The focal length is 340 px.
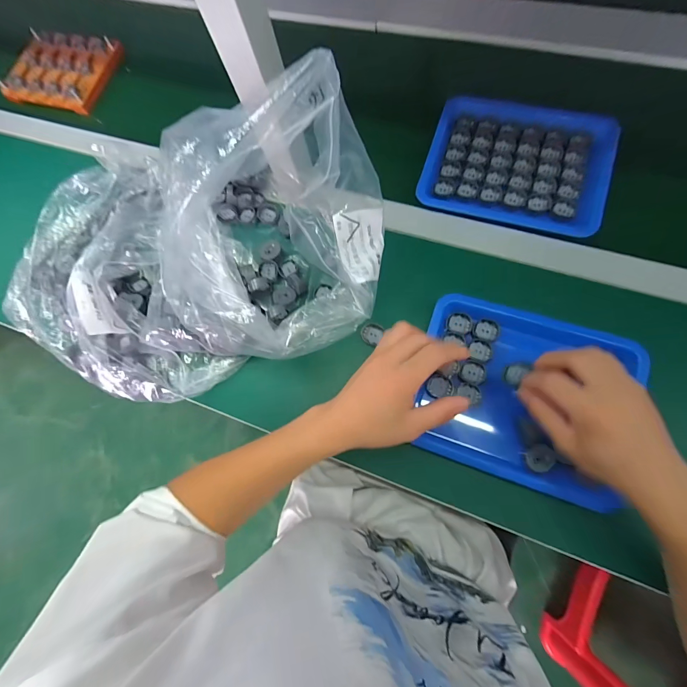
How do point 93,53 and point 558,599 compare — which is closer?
point 93,53

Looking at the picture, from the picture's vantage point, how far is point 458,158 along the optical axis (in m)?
0.459

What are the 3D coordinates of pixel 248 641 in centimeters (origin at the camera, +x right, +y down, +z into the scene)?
(-5.5, 17.2, 19.6)

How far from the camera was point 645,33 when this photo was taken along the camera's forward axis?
50.9 centimetres

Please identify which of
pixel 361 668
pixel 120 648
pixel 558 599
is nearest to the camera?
pixel 120 648

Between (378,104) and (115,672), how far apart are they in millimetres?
1155

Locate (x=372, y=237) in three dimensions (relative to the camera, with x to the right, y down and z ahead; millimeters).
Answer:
(32, -117, 373)

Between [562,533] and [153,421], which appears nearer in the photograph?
[562,533]

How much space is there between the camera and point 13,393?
121.9cm

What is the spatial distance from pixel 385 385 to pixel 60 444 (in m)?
1.414

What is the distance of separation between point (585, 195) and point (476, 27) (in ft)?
1.194

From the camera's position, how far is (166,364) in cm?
42.6

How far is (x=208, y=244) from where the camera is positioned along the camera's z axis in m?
0.342

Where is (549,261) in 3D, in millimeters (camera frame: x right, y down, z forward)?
(402, -161, 661)

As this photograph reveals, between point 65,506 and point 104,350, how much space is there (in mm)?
1125

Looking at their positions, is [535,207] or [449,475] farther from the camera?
[535,207]

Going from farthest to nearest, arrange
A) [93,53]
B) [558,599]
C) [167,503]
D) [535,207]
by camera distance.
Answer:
[558,599] → [93,53] → [535,207] → [167,503]

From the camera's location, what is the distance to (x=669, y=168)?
17.31 inches

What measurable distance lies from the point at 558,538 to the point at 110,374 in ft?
1.740

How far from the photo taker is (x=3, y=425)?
1203mm

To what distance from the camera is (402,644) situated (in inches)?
9.77

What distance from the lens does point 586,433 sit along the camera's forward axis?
268 millimetres

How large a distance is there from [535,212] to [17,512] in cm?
169.8
